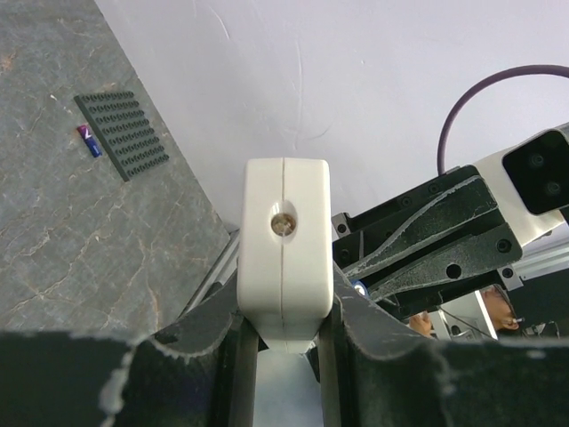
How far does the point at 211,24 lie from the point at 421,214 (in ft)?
2.06

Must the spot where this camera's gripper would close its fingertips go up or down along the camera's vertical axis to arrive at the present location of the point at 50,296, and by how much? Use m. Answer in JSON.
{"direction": "down", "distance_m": 0.061}

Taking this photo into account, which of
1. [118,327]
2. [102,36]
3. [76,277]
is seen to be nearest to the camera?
[76,277]

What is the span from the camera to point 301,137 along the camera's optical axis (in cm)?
74.6

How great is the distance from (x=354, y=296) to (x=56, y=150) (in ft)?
1.52

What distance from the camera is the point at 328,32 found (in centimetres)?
67.1

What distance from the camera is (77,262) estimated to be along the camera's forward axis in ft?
1.38

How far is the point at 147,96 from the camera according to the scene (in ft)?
2.28

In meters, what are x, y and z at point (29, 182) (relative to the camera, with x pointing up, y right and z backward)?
(0.032, -0.265, -0.402)

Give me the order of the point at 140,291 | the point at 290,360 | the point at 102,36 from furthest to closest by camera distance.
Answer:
the point at 290,360 > the point at 102,36 > the point at 140,291

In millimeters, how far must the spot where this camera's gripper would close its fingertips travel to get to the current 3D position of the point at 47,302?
324

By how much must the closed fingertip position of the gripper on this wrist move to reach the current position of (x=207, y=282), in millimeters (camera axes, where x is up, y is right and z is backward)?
(-94, -128, -485)

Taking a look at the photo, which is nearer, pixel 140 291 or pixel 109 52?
pixel 140 291

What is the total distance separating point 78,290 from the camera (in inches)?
15.95

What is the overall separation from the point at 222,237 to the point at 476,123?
0.52 metres

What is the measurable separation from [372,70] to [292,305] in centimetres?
68.8

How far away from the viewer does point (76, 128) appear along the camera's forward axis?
1.630 feet

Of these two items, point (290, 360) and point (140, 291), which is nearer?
point (140, 291)

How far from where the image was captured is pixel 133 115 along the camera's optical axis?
60.9cm

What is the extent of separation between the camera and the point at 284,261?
0.08 metres

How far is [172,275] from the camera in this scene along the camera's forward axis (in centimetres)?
56.2

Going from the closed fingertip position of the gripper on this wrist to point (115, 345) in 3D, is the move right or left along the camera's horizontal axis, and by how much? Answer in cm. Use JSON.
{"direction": "left", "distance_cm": 1.7}

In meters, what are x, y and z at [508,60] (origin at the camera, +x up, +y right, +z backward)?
(0.265, 0.388, -0.646)

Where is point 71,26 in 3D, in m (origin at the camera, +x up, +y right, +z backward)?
(0.276, -0.313, -0.567)

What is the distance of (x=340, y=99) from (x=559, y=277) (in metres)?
0.70

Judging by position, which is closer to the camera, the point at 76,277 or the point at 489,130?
the point at 76,277

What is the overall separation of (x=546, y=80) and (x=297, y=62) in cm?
43.7
